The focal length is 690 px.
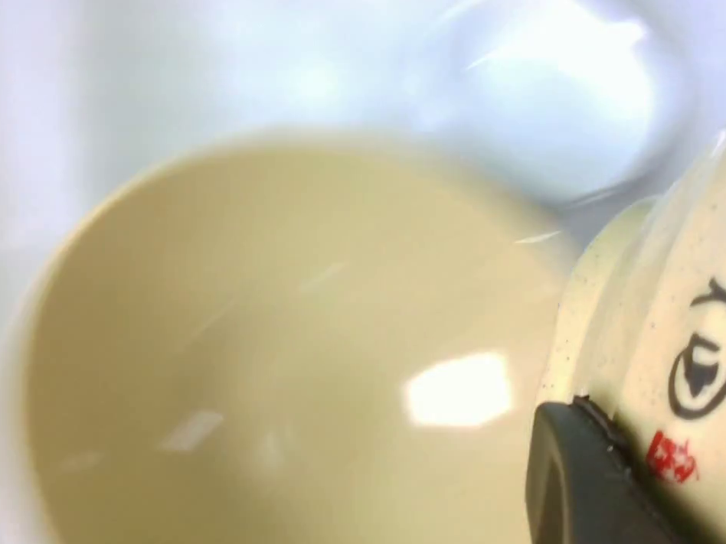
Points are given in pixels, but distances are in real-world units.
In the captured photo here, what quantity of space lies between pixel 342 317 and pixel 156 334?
0.273 feet

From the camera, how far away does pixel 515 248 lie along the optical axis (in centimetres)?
26.9

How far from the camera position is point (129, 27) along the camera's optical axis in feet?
1.385

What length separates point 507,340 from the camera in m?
0.289

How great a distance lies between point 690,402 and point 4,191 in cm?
37.6

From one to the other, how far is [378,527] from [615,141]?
239mm

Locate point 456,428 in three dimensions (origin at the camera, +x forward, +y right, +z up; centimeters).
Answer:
(30.2, 4.1, -6.9)

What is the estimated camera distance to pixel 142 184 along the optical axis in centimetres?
23.3

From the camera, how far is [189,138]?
0.409 m

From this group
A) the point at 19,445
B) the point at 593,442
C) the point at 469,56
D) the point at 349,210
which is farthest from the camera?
the point at 469,56

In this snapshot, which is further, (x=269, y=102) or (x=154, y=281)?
(x=269, y=102)

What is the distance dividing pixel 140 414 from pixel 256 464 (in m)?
0.060

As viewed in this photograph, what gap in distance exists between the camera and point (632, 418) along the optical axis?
0.345 ft

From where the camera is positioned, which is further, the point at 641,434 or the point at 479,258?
the point at 479,258

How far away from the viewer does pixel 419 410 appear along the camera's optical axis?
31.1cm

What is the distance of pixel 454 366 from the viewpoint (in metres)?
0.305

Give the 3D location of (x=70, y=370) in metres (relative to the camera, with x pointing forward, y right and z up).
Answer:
(0.230, -0.099, -0.033)

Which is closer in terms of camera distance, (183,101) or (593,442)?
(593,442)

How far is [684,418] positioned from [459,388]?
215mm

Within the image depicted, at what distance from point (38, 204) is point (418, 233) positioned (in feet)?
0.734

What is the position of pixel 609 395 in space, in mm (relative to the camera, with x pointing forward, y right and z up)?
(110, 39, -19)

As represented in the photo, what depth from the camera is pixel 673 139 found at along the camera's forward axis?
1.272 feet

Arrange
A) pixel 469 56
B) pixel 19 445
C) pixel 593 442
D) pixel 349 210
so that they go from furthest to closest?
pixel 469 56, pixel 349 210, pixel 19 445, pixel 593 442
